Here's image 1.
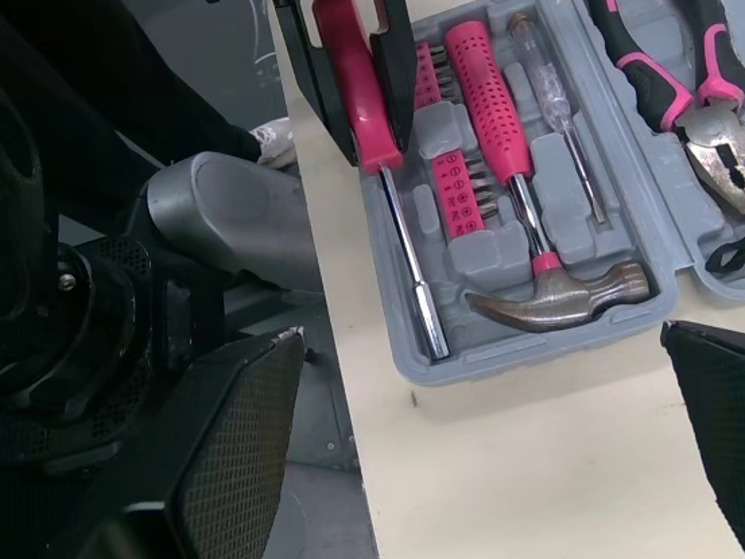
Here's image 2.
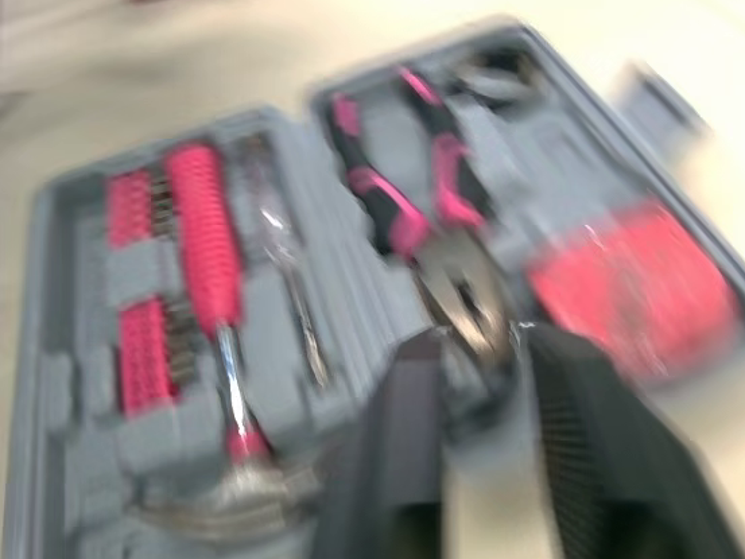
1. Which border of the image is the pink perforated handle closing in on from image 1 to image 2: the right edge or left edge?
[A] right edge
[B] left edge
B
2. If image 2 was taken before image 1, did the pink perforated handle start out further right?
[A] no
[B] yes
A
